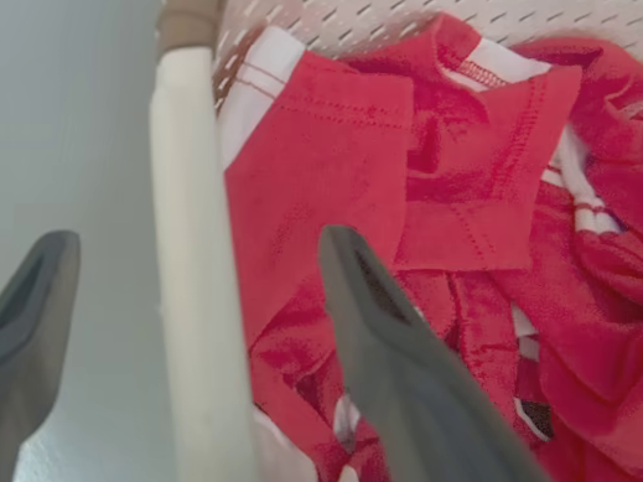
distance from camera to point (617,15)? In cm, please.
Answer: 23.6
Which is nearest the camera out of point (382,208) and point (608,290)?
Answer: point (382,208)
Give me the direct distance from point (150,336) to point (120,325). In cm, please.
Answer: 1.1
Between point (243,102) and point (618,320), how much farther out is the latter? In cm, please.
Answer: 6.0
